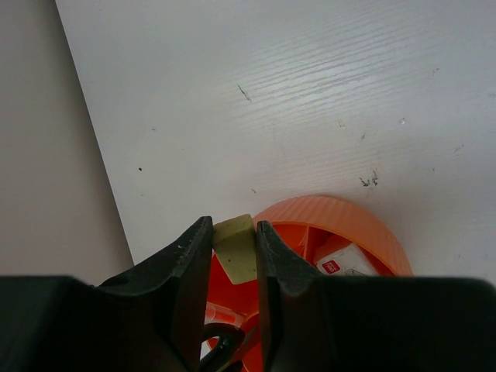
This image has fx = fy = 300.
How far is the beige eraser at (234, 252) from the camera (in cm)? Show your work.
Physical size: about 3.1 cm
Edges: (233, 218), (236, 283)
Size in the image = sqrt((236 - 233)^2 + (283 - 218)^2) = 65 px
Depth = focal length * physical size / size in the image = 300 * 3.1 / 65 = 14.3 cm
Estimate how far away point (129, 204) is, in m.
0.356
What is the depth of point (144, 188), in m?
0.341
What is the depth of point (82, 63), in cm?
33.6
